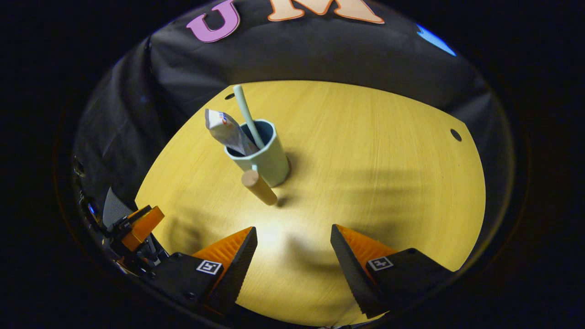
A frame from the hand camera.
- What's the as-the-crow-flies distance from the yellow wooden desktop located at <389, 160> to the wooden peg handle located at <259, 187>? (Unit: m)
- 0.240 m
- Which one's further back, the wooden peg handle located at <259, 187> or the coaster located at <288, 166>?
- The coaster
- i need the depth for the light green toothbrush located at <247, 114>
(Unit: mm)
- 157 mm
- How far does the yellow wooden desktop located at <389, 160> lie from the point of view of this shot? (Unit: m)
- 0.240 m
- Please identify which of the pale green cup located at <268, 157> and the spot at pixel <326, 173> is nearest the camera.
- The pale green cup located at <268, 157>
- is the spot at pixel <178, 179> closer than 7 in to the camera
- No
